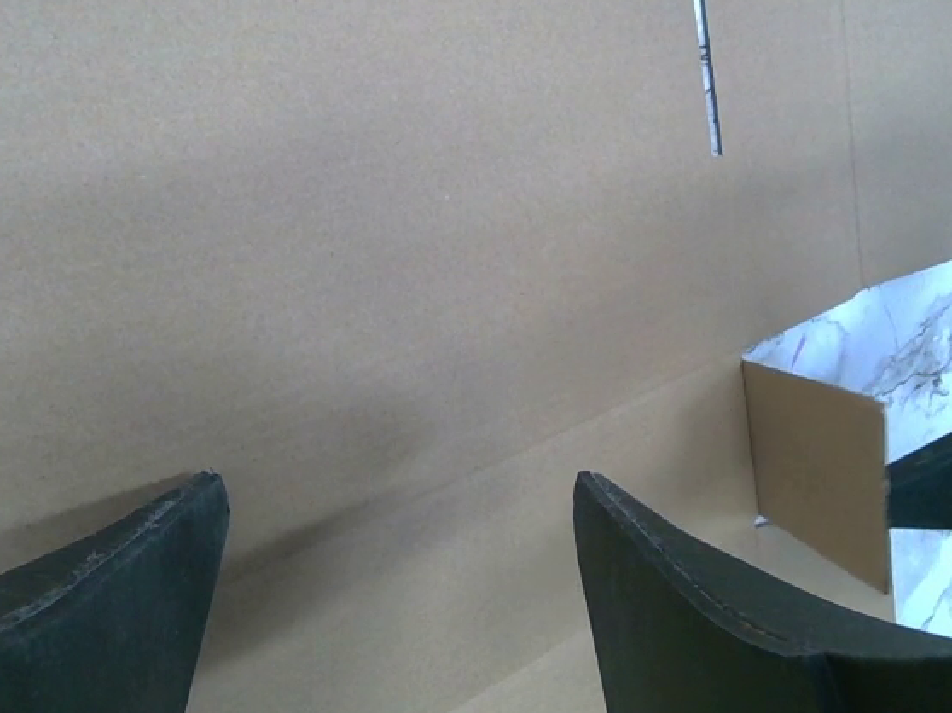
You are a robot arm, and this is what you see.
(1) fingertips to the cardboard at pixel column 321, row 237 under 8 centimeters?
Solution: yes
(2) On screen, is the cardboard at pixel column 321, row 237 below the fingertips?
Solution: no
